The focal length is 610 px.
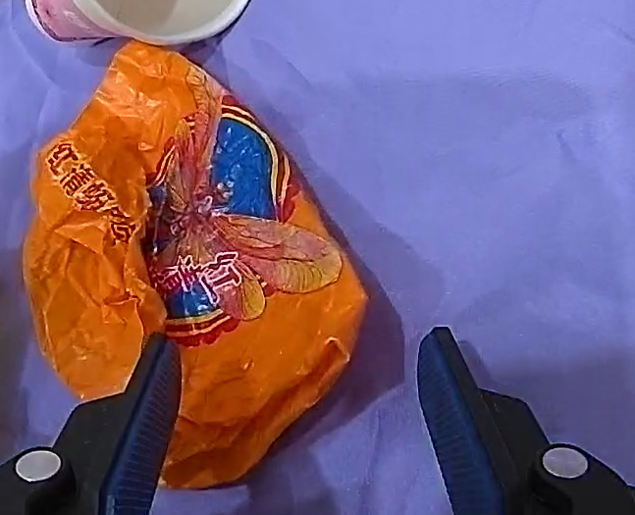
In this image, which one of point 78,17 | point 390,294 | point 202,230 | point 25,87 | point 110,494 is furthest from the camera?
point 25,87

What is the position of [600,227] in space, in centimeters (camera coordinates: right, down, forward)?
(6.4, -0.6, 12.8)

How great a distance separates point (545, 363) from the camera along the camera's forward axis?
0.122 meters

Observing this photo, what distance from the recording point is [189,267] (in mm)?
161

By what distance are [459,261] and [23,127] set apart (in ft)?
0.702

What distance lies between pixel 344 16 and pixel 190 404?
13.2 cm

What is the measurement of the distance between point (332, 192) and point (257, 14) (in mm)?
90

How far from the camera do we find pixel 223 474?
0.441ft

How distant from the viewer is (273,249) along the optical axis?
0.151 metres

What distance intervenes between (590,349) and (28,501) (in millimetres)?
108

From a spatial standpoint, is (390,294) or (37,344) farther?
(37,344)

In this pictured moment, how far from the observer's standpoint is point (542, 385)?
121 mm

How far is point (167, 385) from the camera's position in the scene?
0.112 m

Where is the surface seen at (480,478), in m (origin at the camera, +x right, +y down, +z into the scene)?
(0.023, 0.032, 0.082)

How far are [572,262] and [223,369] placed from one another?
8.3 centimetres

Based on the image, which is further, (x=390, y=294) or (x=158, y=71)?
(x=158, y=71)

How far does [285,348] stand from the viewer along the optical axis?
0.444 ft

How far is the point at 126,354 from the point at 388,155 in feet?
0.283

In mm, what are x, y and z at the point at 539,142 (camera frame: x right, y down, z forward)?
(55, -28, 143)

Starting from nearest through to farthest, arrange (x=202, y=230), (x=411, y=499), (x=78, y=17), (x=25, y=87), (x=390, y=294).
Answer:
(x=411, y=499) < (x=390, y=294) < (x=202, y=230) < (x=78, y=17) < (x=25, y=87)

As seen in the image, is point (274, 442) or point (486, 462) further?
point (274, 442)

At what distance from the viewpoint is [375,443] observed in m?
0.131

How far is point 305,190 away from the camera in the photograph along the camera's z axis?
0.549 feet
